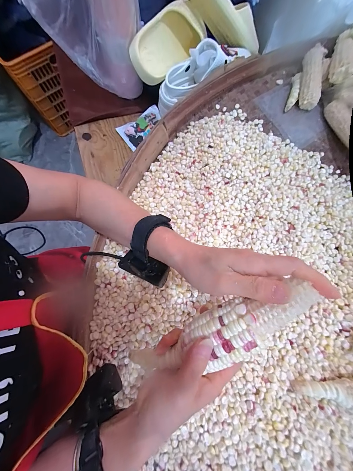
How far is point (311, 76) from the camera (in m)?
0.383
